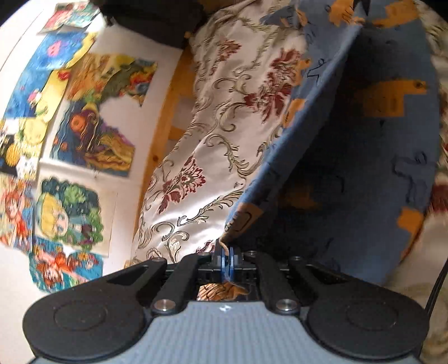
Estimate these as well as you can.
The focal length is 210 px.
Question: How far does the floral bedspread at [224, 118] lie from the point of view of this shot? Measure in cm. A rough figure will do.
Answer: 41 cm

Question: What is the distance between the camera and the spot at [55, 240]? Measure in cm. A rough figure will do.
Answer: 59 cm

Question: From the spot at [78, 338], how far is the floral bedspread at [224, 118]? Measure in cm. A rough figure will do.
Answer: 43 cm

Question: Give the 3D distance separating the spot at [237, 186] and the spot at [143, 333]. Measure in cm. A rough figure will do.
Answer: 33 cm

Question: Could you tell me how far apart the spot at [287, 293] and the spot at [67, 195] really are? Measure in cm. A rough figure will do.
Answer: 83 cm

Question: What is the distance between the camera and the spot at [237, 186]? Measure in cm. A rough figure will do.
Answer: 37 cm

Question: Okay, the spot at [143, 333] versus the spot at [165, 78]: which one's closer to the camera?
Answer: The spot at [143, 333]

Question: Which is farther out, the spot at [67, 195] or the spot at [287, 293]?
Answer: The spot at [67, 195]

